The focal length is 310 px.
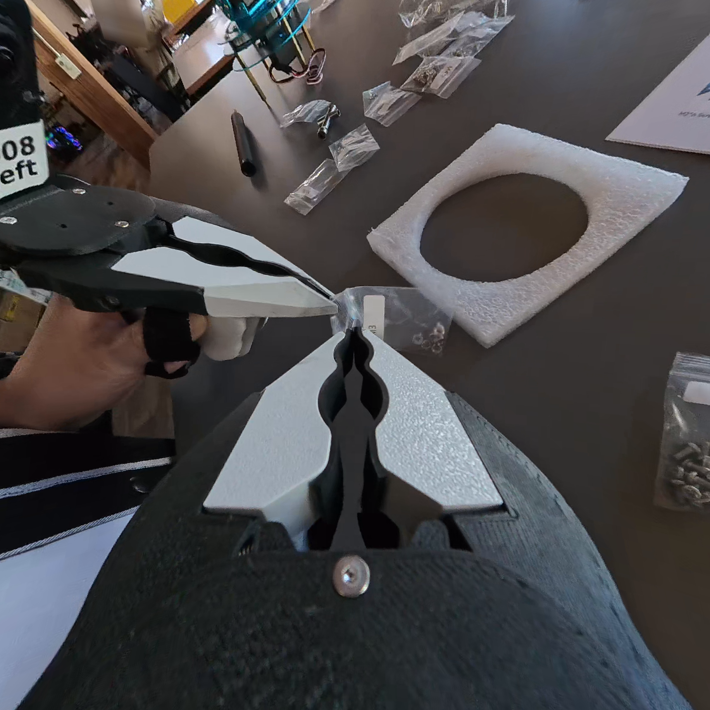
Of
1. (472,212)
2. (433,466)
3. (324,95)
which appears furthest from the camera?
(324,95)

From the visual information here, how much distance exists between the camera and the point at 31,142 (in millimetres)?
145

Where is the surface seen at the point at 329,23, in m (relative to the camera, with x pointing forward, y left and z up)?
(0.466, 0.037, 0.490)

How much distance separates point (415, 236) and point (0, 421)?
27.4 cm

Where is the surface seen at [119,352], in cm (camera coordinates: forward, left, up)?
(17.3, 12.9, 0.2)

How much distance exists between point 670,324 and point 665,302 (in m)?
0.011

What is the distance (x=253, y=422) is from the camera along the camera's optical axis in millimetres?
85

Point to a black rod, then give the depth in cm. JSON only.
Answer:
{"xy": [242, 142], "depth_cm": 38.2}

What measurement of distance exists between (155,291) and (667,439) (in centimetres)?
21.3

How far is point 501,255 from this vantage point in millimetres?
182

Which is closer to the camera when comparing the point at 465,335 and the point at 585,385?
the point at 585,385

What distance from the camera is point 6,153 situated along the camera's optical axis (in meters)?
0.137

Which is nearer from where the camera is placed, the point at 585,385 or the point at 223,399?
the point at 585,385

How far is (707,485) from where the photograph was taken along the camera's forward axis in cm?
10.3

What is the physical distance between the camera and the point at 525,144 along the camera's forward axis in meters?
0.192

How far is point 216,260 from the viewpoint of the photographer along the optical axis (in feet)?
0.568

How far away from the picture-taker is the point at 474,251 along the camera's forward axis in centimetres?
19.0

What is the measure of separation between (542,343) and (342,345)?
10.1cm
